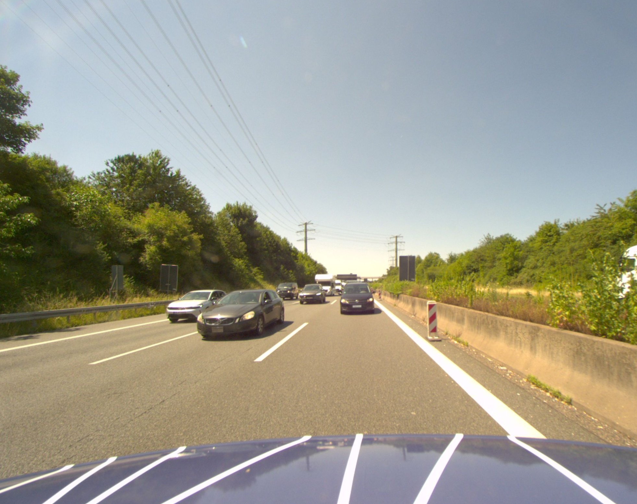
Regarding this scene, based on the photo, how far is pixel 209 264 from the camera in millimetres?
43058

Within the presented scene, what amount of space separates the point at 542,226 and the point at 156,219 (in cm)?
5005

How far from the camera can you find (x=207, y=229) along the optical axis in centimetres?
3699

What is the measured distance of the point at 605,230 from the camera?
29.5 m

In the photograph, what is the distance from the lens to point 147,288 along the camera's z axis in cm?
2649

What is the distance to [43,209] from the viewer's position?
25481mm

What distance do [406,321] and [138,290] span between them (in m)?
22.1

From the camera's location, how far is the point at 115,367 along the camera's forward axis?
693 centimetres

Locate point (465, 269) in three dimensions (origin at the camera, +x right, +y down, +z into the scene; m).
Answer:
(36.31, 4.28, 67.78)

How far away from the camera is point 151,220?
92.6 feet

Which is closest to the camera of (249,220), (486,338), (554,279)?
(486,338)

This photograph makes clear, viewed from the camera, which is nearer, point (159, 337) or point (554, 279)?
point (159, 337)

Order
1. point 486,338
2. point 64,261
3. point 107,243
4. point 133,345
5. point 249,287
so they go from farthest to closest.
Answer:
point 249,287 → point 107,243 → point 64,261 → point 133,345 → point 486,338

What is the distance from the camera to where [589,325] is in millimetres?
2960

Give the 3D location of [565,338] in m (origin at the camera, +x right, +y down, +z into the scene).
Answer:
(3.35, 1.16, 3.45)

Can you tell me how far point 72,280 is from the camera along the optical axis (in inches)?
815

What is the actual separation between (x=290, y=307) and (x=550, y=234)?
4154 cm

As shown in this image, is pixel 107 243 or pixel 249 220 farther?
pixel 249 220

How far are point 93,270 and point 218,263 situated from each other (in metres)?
21.9

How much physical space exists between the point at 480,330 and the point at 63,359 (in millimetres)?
10006

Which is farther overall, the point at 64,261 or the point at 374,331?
the point at 64,261

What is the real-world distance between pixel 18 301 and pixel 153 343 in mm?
11806

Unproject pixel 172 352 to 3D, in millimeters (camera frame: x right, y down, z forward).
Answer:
(-3758, 2683, 8133)
